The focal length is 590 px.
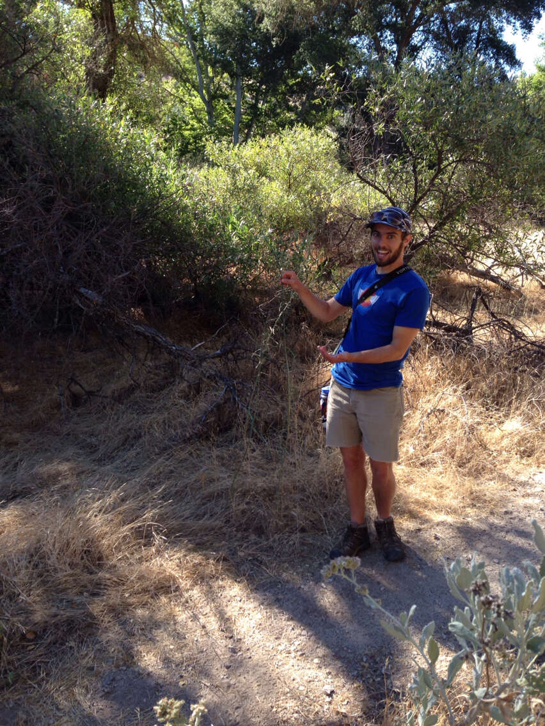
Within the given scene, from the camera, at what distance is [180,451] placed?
4.52 meters

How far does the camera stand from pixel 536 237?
6477mm

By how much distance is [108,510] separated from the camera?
11.9ft

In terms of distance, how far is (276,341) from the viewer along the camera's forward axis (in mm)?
5699

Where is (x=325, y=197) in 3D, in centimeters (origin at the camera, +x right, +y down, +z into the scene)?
(64, -197, 709)

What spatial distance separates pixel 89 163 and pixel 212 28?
18.1 m

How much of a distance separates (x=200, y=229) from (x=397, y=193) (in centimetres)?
215

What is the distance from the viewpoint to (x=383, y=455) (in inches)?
120

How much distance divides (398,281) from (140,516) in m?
2.05

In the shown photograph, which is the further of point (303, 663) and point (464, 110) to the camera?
point (464, 110)

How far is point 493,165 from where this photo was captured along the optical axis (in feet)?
18.6

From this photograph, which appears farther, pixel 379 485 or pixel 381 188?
pixel 381 188

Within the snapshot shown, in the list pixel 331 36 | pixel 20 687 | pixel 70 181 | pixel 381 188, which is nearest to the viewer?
pixel 20 687

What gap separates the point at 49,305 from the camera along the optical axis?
5.21 m

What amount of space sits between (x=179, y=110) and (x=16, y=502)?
23.7 metres

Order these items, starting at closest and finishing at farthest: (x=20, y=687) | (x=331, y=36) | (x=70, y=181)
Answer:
(x=20, y=687)
(x=70, y=181)
(x=331, y=36)

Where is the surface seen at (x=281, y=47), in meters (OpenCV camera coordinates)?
(0.31, -10.61, 19.98)

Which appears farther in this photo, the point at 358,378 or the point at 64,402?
the point at 64,402

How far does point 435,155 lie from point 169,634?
4990 mm

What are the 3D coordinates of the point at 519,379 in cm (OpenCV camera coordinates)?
(219, 15, 528)

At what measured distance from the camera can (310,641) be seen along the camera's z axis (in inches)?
108

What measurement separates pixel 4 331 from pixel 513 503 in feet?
14.7

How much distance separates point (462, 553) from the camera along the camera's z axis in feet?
10.9
